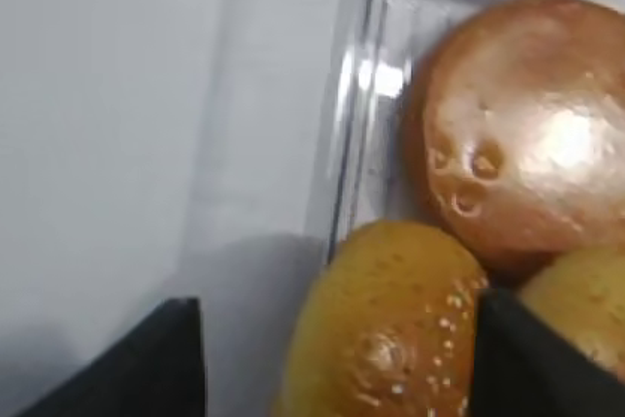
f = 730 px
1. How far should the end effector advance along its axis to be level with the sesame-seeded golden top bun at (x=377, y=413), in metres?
approximately 0.028 metres
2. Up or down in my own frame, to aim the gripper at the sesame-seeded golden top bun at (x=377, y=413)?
down
